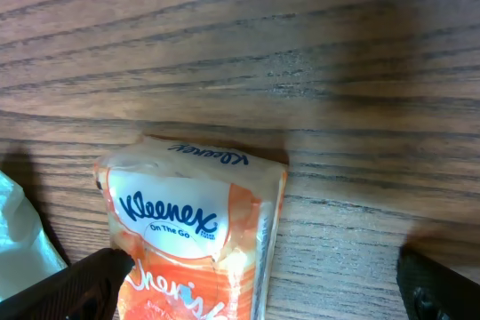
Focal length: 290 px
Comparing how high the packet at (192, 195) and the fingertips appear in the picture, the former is higher.
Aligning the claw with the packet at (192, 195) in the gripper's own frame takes 1.8 centimeters to the left and 3.0 centimeters up.
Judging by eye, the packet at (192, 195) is 7.7 centimeters from the camera.
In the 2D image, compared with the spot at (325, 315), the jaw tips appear higher.
